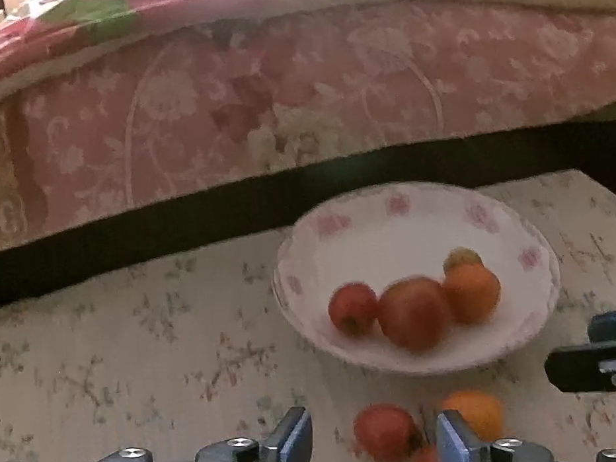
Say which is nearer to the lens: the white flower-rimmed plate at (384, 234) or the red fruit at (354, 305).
Closer: the red fruit
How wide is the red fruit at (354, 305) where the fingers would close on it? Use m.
Roughly 0.028 meters.
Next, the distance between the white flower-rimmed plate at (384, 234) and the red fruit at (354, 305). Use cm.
Best guess: 9.9 centimeters.
